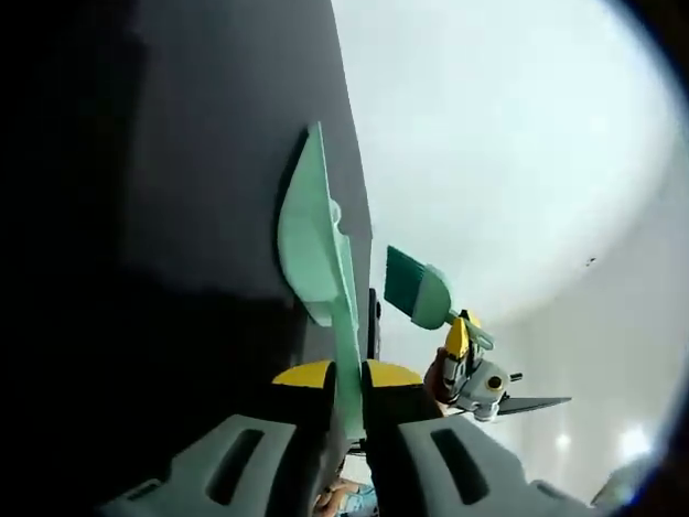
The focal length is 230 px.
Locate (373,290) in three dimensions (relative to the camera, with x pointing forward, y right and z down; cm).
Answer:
(133.1, 16.5, 18.4)

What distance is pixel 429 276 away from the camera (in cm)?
27.9

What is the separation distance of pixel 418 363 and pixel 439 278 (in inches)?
78.49

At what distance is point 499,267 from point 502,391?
3.419ft

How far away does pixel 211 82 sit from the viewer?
6.1 cm

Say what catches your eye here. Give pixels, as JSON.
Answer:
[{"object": "dark stand", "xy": [527, 405]}, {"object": "mint-green dustpan", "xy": [310, 240]}, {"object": "black tabletop", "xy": [211, 159]}]

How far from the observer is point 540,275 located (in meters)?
1.100

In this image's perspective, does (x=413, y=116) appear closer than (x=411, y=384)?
No

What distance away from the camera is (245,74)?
3.22 inches

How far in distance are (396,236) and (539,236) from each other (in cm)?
71.2

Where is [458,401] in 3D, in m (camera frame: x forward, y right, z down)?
(0.280, 0.175, 0.223)

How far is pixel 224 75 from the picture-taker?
6.7 cm

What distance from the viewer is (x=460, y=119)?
46.5 centimetres

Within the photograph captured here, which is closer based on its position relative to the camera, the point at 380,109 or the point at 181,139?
the point at 181,139

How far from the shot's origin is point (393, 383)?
88 mm

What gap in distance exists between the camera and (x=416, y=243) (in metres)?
0.947

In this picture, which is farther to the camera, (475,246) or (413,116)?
(475,246)

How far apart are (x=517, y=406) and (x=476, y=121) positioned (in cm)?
85.5
